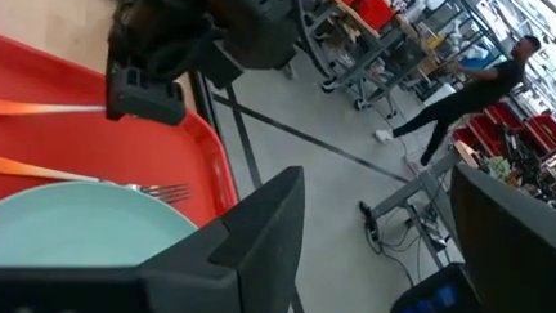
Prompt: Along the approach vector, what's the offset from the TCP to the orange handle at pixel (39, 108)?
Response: 275 mm ahead.

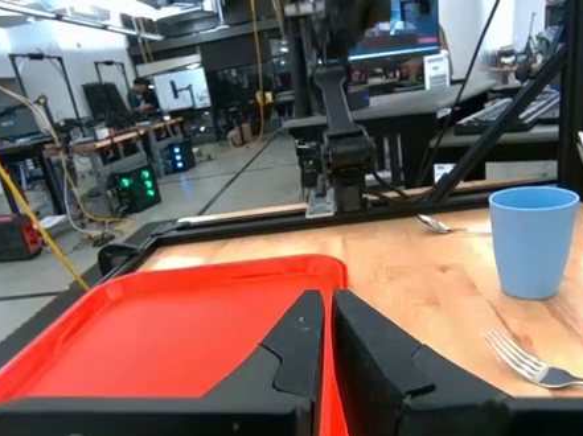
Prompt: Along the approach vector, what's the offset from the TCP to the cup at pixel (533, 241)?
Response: 284 mm ahead.

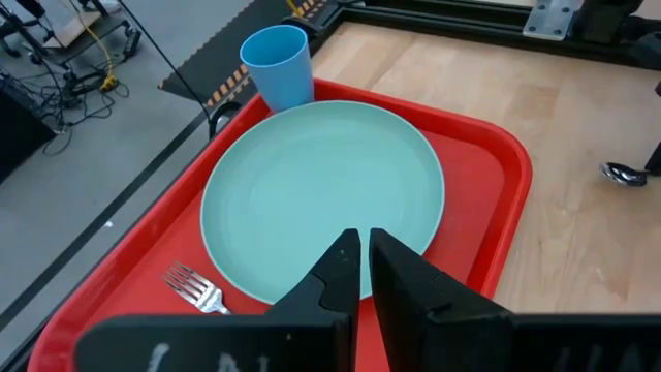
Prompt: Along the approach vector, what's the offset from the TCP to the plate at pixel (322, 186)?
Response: 261 mm ahead.

